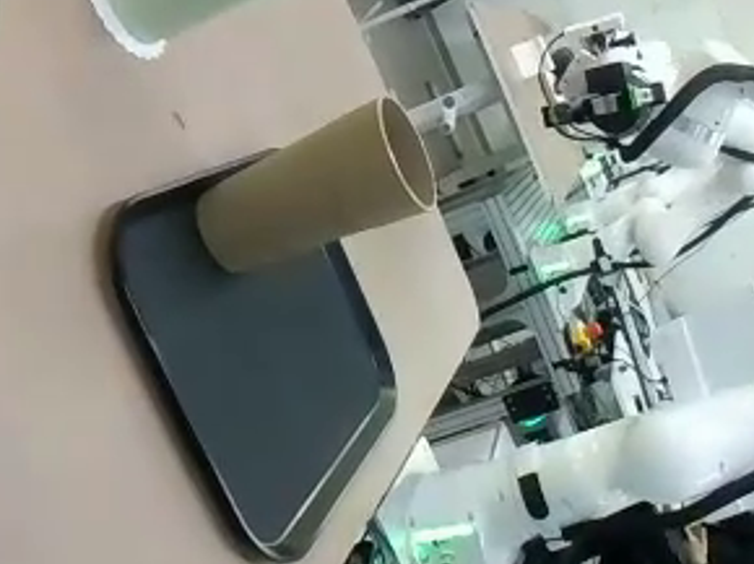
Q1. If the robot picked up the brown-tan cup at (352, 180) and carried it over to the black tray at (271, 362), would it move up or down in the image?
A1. Down.

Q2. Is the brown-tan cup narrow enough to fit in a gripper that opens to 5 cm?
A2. No.

